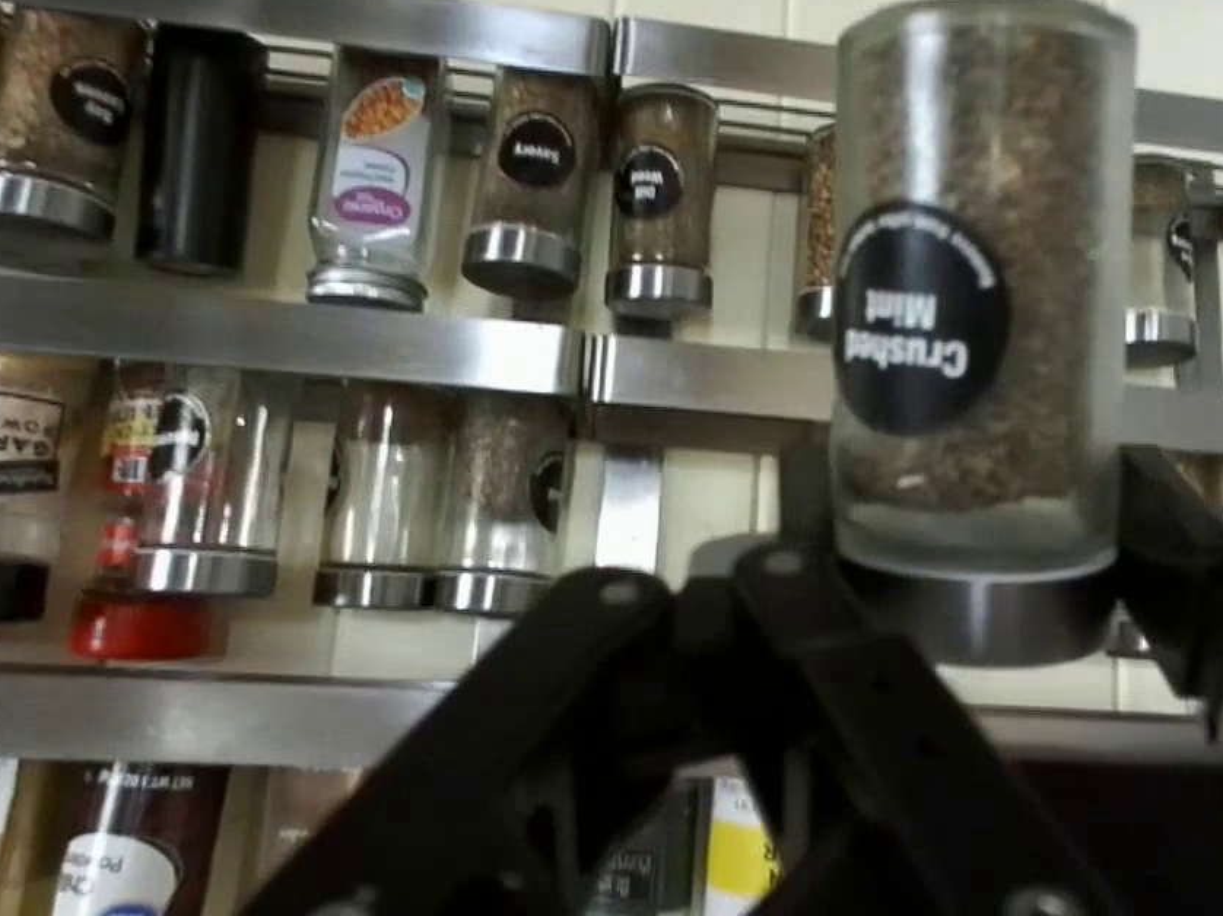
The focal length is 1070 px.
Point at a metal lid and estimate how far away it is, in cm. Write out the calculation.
Location: (653, 290)
Opposite edges: (606, 291), (711, 291)
Span in pixels = 711 − 606 = 105 px
True span ≈ 4.1 cm
Depth = focal length × true span ÷ span in pixels = 1070 × 4.1 ÷ 105 = 41.8 cm
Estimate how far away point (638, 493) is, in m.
0.46
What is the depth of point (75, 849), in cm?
32.8
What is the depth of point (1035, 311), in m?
0.14
